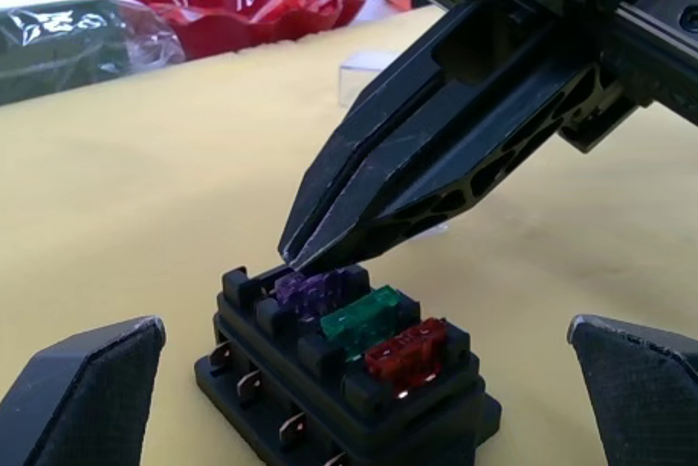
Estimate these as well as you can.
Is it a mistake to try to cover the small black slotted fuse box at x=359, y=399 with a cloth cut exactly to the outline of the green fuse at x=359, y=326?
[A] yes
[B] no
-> A
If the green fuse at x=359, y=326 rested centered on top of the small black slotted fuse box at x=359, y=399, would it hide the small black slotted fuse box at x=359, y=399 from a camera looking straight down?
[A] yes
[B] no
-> B
